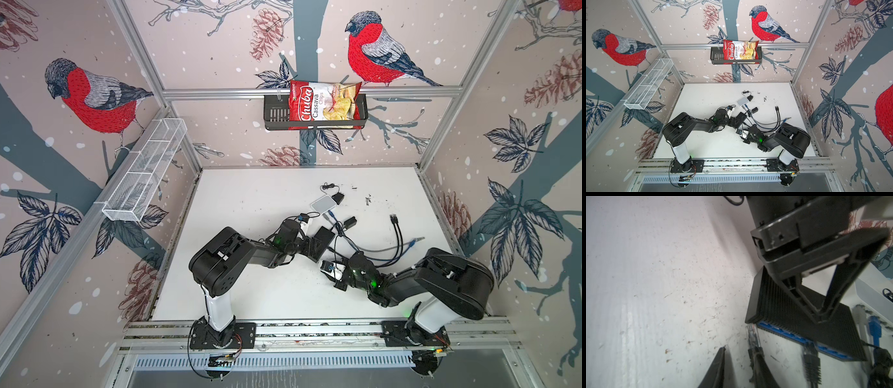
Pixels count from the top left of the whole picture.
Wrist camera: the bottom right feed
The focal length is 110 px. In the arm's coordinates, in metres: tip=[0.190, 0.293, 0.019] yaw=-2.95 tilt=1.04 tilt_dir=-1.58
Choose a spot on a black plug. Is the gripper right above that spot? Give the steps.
Black plug: pixel (810, 350)
Where the gripper would land: (733, 352)
Offset right in the image ≈ 0.082 m
Offset up in the image ≈ 0.002 m
Image right, in the arm's axes = (cos(yaw), sin(yaw)) = (cos(-2.95), sin(-2.95)) = (-0.982, -0.190)
Image up, in the arm's axes = (-sin(yaw), cos(yaw)) = (0.190, -0.982)
Move = offset right · image right + offset up · image up = 0.082 · (-0.982, -0.190) + 0.002 · (0.190, -0.982) = (-0.080, -0.018) m
Target = tip + move = (0.190, 0.293) + (-0.080, -0.018) = (0.110, 0.275) m
Length of the move = √((-0.080)² + (-0.018)²) = 0.082 m
Lined up (within 0.02 m)? 0.082 ≥ 0.02, so no
